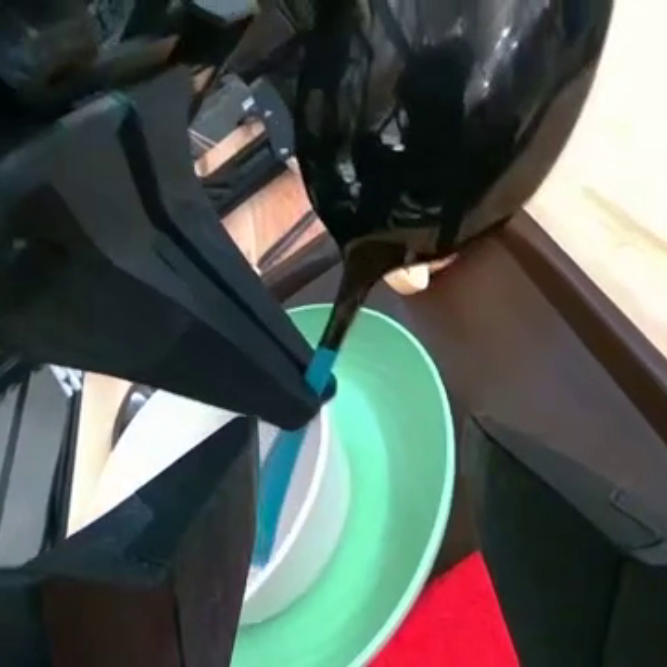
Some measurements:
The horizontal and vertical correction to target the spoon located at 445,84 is 0 inches to the right and 2 inches up.
